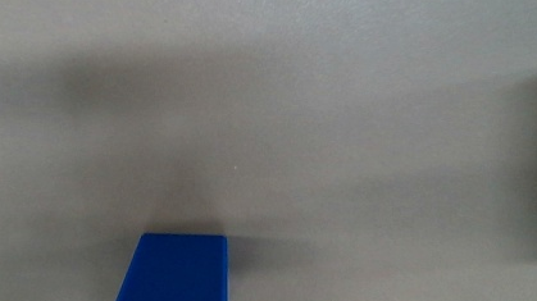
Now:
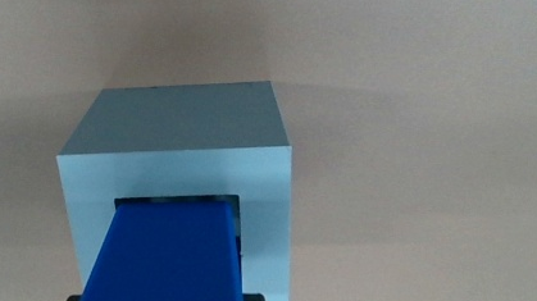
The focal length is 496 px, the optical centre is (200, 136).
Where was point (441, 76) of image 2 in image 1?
out of view
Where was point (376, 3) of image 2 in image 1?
out of view
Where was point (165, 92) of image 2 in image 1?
out of view
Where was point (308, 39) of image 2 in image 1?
out of view
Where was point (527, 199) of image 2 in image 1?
out of view
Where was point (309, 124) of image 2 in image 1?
out of view
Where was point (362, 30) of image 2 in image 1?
out of view
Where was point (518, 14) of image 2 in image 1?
out of view
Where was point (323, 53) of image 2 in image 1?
out of view
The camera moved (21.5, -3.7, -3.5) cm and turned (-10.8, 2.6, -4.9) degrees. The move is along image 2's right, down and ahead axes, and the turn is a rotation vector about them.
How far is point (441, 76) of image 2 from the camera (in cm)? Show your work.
Match in image 1: out of view, so can't triangulate
Depth by eye: about 25.2 cm
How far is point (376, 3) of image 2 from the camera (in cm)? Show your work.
Match in image 1: out of view, so can't triangulate
Depth by eye: about 23.9 cm
